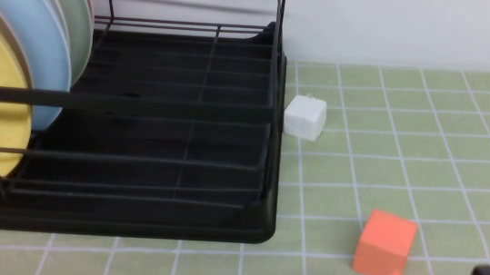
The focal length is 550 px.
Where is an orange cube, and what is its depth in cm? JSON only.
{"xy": [385, 246], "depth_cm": 41.4}
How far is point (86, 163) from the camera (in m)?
0.511
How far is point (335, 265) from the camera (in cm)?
45.0
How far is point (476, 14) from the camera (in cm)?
69.3
